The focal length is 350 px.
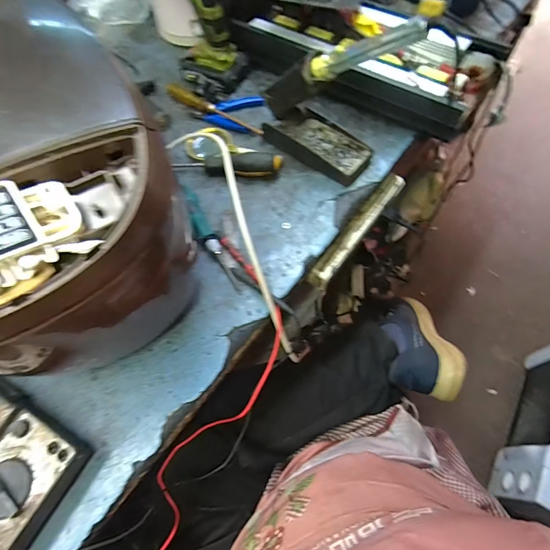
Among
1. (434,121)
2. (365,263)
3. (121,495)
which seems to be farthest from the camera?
(365,263)

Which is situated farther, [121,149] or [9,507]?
[9,507]

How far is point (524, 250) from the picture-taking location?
139.1 cm

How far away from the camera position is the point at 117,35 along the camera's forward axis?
0.701 meters

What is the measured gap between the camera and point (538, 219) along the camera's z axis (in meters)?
1.457

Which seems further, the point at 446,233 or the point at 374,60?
the point at 446,233

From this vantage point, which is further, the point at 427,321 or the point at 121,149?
the point at 427,321

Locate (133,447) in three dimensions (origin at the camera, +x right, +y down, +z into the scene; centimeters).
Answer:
(-14.7, 17.9, 37.0)

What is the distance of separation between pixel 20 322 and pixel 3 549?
8.98 inches

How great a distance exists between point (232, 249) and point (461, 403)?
1.063m

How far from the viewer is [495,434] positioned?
1091mm

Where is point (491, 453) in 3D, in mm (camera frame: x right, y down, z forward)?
(646, 535, 1064)

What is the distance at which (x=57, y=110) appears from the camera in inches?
9.51

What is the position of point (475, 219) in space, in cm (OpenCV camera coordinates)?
(82.2, -22.9, 145.1)

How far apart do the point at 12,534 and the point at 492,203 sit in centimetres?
170.6

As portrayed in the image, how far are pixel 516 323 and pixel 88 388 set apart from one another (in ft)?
4.489

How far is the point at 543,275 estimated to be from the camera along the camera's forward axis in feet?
4.306

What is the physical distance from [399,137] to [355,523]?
0.512 m

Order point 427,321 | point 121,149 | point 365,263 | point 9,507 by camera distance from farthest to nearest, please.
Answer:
1. point 365,263
2. point 427,321
3. point 9,507
4. point 121,149

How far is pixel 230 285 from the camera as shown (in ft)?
1.474

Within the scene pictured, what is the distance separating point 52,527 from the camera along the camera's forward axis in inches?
13.52

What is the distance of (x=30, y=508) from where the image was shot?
314 mm

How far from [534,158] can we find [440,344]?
4.850 ft
